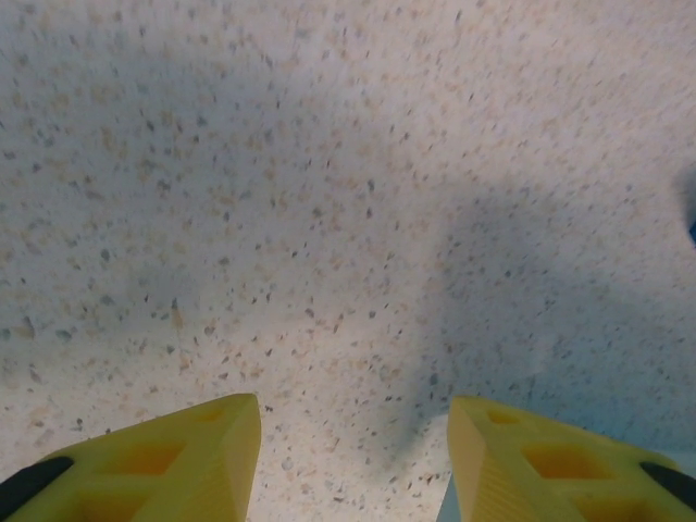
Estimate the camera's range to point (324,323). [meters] 0.159
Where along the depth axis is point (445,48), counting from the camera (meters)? 0.199
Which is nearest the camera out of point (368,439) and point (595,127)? point (368,439)
